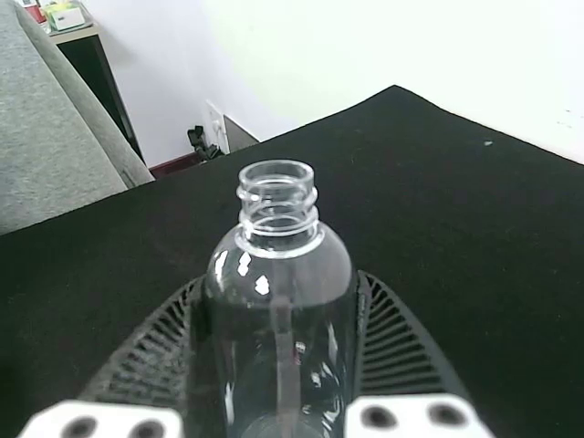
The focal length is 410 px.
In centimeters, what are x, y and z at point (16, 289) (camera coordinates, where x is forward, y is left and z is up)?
(37.0, 24.0, -6.7)

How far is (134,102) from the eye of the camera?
4.505ft

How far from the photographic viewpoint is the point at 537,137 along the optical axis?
416 millimetres

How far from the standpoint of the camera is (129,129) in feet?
4.55

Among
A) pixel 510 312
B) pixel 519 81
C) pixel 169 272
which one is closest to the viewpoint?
pixel 510 312

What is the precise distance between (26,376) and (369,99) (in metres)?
0.46

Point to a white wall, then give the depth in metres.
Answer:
[411, 46], 0.506 metres

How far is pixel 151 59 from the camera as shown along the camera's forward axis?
4.284 feet

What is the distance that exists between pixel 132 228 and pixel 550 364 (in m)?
0.36

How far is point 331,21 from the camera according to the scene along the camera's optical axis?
24.22 inches

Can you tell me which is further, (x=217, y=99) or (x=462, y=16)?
(x=217, y=99)

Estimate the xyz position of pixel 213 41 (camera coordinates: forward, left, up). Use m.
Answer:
(1.046, 0.182, 0.437)

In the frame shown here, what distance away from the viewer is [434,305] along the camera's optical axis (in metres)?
0.29

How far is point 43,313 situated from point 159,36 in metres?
1.14

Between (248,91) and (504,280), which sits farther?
(248,91)

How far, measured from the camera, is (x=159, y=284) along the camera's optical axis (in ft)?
1.13

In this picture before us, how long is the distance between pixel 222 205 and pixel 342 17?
1.166ft

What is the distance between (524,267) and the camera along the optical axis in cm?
29.8
